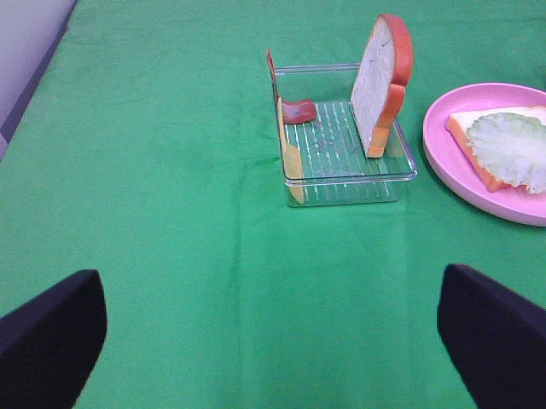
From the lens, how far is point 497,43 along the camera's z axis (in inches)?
25.59

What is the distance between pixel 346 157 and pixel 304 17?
32.2cm

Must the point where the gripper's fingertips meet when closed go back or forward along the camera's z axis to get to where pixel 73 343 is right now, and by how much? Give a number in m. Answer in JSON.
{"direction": "back", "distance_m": 0.018}

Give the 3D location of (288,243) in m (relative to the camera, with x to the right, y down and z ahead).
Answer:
(0.017, 0.057, 0.417)

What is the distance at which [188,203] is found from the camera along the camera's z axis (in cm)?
44.8

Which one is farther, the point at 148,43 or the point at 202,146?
the point at 148,43

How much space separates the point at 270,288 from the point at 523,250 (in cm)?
24.8

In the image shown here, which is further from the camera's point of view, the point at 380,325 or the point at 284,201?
the point at 284,201

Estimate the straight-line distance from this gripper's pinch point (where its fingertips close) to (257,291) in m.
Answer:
0.271

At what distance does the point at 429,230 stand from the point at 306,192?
5.09 inches

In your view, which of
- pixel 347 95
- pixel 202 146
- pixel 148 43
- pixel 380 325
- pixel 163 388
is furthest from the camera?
pixel 148 43

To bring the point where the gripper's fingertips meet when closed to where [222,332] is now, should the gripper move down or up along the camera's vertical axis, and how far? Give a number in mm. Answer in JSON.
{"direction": "down", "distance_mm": 93}

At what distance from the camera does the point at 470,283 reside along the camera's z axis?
4.14 inches

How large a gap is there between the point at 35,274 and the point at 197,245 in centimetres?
14.9

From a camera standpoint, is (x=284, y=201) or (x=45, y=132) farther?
(x=45, y=132)

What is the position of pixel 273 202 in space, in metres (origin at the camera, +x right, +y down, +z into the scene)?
(0.002, 0.018, 0.449)

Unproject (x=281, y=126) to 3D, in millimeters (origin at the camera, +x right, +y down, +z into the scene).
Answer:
(11, -64, 454)

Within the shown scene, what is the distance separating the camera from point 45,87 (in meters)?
0.575

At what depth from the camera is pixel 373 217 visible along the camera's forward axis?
438 mm

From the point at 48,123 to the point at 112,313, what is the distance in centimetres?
28.3

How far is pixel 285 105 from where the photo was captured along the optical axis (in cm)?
53.3

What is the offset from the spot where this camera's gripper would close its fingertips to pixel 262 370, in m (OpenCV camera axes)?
(-0.007, 0.116, 0.219)

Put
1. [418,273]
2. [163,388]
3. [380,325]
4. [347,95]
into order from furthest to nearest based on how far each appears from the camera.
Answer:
[347,95]
[418,273]
[380,325]
[163,388]

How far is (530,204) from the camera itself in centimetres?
43.8

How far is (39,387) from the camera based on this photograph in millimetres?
89

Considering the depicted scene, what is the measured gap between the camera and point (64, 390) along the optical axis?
0.325ft

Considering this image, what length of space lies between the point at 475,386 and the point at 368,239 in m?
0.319
